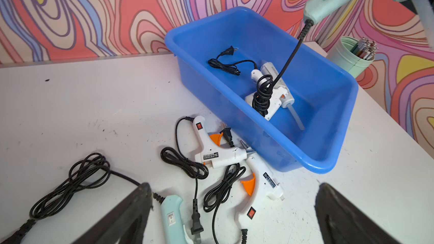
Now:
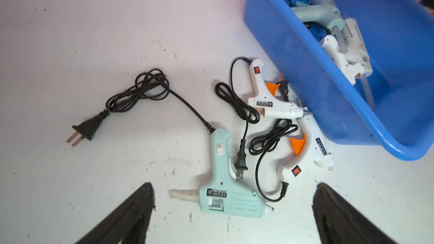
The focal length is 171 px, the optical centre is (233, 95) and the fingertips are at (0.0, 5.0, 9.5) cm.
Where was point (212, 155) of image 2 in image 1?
[164, 228]
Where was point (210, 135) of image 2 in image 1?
[160, 207]
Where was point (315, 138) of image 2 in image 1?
[262, 173]
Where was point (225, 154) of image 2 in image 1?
[178, 222]
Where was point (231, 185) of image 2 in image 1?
out of view
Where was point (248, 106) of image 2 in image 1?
[195, 163]
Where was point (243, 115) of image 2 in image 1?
[192, 174]
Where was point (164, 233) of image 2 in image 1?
out of view
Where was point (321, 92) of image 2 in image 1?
[258, 131]
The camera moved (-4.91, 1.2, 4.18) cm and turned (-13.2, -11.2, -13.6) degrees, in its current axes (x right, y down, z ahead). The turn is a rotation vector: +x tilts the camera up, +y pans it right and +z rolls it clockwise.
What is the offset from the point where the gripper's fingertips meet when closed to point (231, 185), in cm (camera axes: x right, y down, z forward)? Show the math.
In image 1: out of view, so can't triangulate
Estimated depth: about 25.0 cm
Right of the camera: about -0.3 cm
Down from the camera: about 12.3 cm
Offset = (right, down, depth) - fingertips = (-0.3, 12.3, 25.0) - (0.0, 5.0, 9.5) = (-0.3, 7.3, 15.5) cm
Between the fingers? no
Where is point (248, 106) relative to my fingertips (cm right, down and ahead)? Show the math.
In image 1: (195, 163)
Lens distortion: small
Without the rotation = (195, 163) rotated by (13.2, 11.2, 13.6) degrees = (221, 114)
Parallax in x = 221 - 248 = -27 px
Pixels from centre = 221 - 233 = -12 px
Depth = (focal length * move right - pixels from centre * move ahead) / parallax = (171 * (-4.91) - (-12) * 4.18) / (-27) = (-839.61 - (-50.16)) / (-27) = -789.45 / (-27) = 29.2 cm
Right of the camera: about 2.7 cm
Down from the camera: about 1.7 cm
Offset = (right, down, depth) - fingertips = (2.7, 1.7, 29.2) - (0.0, 5.0, 9.5) = (2.7, -3.3, 19.7) cm
Between the fingers? no
